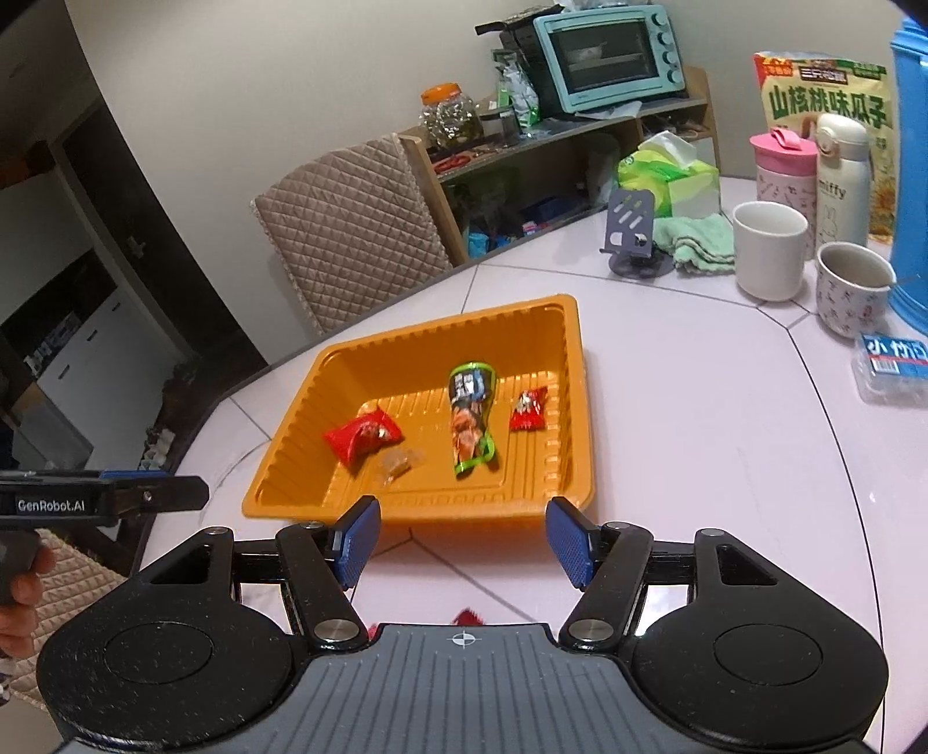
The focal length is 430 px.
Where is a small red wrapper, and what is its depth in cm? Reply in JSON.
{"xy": [372, 430], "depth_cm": 39.7}
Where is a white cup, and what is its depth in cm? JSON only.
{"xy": [765, 247], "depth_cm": 32.1}
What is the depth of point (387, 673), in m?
0.048
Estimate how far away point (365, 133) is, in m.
1.105
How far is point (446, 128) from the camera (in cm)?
99.5
